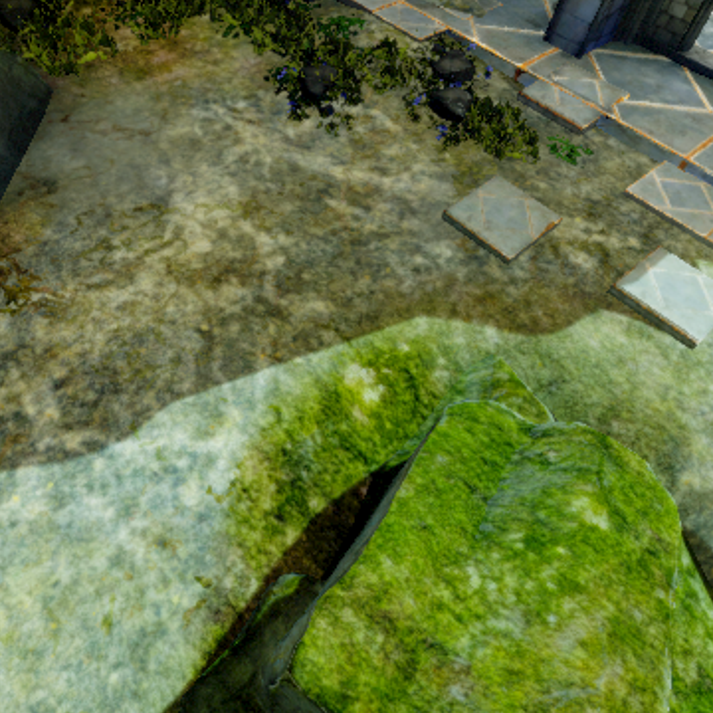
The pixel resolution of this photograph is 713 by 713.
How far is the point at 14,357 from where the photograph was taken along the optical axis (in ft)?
19.6

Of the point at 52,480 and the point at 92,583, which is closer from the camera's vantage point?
the point at 92,583

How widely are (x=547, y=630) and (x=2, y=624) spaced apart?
386 centimetres

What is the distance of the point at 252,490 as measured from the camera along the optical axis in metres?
5.69

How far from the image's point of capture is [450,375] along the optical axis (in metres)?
6.81

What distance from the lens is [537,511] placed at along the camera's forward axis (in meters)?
4.72

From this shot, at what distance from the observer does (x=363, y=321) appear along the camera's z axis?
6928 millimetres

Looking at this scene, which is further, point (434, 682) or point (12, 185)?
point (12, 185)

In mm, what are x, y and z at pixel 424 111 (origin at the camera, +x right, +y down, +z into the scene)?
(957, -3573, 9040)

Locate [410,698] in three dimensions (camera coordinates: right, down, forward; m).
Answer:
(0.29, 2.00, 4.01)

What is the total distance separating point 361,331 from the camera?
6.85 m

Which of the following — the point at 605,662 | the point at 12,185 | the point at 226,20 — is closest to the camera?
the point at 605,662

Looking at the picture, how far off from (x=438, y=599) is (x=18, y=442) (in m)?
3.82

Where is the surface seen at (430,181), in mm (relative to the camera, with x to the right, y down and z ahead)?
(941, -2333, 8285)

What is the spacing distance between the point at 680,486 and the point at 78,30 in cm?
973

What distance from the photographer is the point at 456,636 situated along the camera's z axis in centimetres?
423

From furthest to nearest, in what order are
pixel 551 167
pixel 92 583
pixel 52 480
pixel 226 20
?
pixel 226 20
pixel 551 167
pixel 52 480
pixel 92 583

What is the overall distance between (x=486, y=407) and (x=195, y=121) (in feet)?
18.9

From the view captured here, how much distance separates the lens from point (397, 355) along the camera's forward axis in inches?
266

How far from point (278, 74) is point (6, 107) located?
3.88 m

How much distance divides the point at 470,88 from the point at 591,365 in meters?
4.82

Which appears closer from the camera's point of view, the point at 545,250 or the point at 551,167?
the point at 545,250

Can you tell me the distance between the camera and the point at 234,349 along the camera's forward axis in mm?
6444
